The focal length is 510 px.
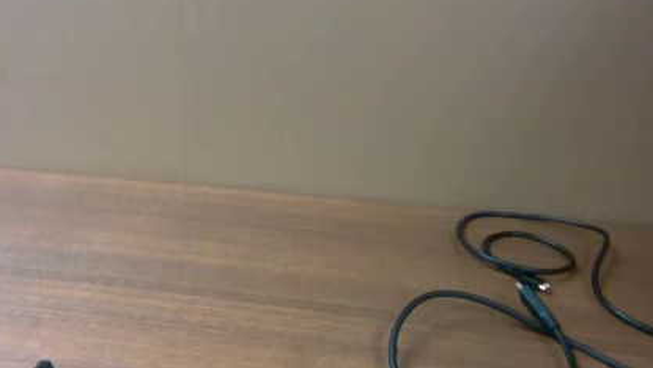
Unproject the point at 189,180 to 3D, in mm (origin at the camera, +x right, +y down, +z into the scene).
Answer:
(-175, -5, 646)

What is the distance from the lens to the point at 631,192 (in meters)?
0.604

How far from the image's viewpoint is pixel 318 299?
17.14 inches

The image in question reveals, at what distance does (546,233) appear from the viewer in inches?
22.84

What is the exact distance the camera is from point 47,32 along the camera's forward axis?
59.0 centimetres

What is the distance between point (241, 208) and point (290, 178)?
0.077m

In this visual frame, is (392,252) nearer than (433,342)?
No

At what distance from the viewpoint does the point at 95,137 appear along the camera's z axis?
2.082 feet

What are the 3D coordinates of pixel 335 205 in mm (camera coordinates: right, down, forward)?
(11, 26, 613)

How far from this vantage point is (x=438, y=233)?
564mm

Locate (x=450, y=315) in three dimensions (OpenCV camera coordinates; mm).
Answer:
(104, 111, 427)

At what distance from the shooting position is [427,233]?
0.562 meters

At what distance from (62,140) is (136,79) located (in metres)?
0.136

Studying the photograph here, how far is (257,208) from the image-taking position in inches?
23.41

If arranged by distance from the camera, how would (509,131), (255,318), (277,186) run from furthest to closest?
1. (277,186)
2. (509,131)
3. (255,318)

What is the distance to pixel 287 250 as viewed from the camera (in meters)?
0.506

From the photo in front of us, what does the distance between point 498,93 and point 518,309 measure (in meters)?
0.248

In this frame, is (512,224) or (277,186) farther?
(277,186)

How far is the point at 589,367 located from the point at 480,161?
11.00 inches

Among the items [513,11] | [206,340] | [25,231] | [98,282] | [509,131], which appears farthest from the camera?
[509,131]

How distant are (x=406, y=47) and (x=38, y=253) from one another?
1.411 feet

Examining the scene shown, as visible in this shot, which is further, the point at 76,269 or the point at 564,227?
the point at 564,227

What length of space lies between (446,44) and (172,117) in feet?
1.073
